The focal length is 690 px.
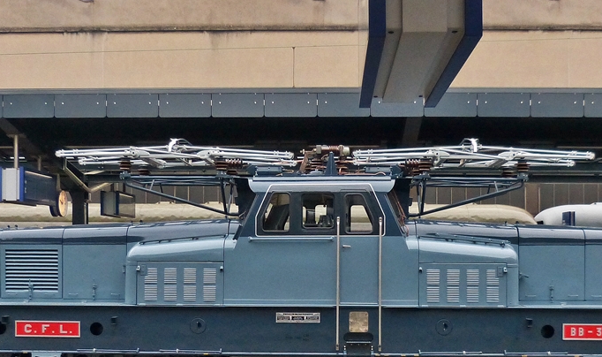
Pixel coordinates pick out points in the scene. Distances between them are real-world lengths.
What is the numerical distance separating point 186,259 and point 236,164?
4.61 ft

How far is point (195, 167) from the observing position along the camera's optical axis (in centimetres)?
955

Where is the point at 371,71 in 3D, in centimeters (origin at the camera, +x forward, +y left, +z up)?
(635, -65, 99)

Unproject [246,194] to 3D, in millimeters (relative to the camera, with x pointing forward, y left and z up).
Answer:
(9672, 749, -225)

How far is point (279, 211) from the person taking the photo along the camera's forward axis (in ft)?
29.9

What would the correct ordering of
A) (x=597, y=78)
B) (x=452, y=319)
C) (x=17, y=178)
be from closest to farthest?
(x=452, y=319), (x=17, y=178), (x=597, y=78)

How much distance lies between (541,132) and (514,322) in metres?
6.76

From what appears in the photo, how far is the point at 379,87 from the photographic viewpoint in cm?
739

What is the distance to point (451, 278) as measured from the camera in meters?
8.95

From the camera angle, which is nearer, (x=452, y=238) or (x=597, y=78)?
(x=452, y=238)

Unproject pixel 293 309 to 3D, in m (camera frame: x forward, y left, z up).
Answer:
(8.98, 0.09, -1.69)

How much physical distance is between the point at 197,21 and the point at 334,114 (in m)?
6.36

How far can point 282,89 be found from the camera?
1368 centimetres

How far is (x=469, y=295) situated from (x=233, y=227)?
3308mm

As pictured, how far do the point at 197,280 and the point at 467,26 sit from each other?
205 inches

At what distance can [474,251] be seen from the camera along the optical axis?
900cm

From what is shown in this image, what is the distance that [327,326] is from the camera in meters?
8.97

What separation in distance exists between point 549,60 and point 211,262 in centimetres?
1122

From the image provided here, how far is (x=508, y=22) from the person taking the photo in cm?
1694

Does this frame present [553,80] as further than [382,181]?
Yes

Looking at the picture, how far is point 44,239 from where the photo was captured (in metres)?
9.89

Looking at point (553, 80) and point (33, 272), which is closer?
point (33, 272)

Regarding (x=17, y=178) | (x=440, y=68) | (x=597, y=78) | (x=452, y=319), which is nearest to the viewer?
(x=440, y=68)
